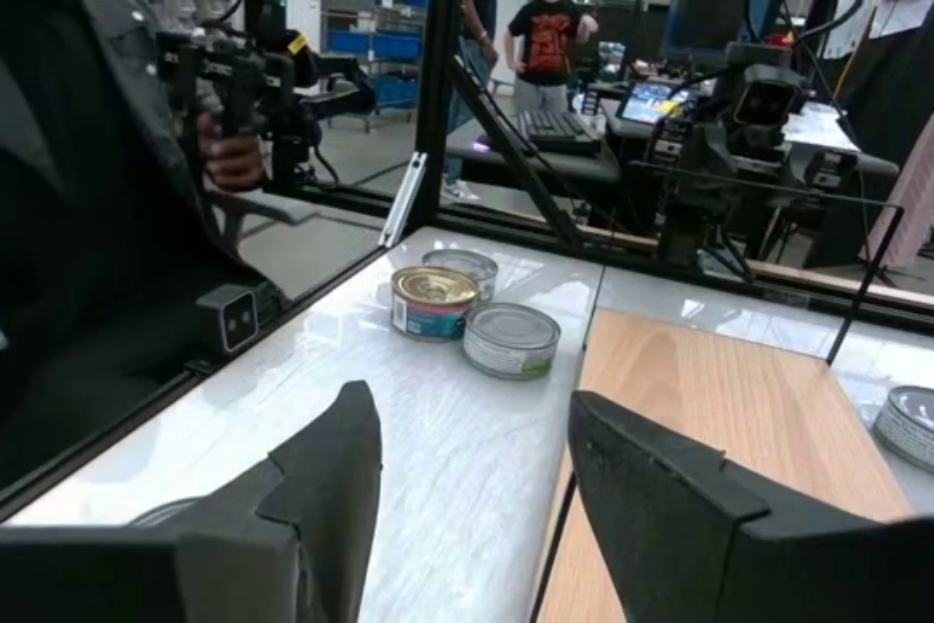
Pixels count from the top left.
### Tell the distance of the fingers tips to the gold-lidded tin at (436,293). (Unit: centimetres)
Close to 42.2 centimetres.

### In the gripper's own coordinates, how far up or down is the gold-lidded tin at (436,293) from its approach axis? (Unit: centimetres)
You'd move 11.2 centimetres down.

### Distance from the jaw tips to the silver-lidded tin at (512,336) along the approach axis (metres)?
Roughly 0.353 metres ahead of the tips.

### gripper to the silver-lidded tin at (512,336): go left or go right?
I'd say right.

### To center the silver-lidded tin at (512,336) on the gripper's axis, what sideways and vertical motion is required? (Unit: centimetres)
Shift 6.5 centimetres right and 13.4 centimetres down.

